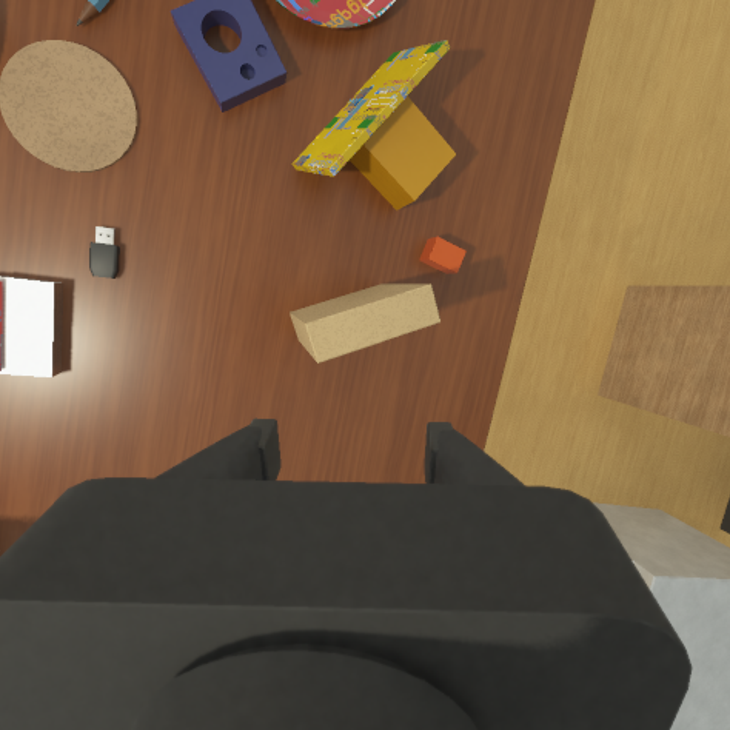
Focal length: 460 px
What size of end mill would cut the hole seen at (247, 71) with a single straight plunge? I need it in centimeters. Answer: 1.1cm
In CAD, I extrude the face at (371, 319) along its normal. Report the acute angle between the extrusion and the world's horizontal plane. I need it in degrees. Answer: 90 degrees
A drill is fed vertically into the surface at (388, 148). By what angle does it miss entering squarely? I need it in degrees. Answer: 0 degrees
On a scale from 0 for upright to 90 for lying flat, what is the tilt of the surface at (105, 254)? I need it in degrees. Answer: 89 degrees
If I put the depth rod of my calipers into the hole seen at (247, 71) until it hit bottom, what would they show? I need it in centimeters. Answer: 0.9cm
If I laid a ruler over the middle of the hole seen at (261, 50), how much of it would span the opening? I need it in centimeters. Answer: 0.8cm
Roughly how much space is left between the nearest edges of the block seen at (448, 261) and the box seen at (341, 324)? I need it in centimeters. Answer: 4.3cm
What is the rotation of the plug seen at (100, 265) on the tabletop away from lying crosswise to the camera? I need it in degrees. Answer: 83 degrees
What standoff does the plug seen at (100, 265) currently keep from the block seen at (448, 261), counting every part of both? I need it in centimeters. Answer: 24.3cm
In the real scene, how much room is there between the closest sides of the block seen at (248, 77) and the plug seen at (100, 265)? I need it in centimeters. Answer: 12.2cm
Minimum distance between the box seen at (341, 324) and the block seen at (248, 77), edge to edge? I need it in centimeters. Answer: 16.1cm
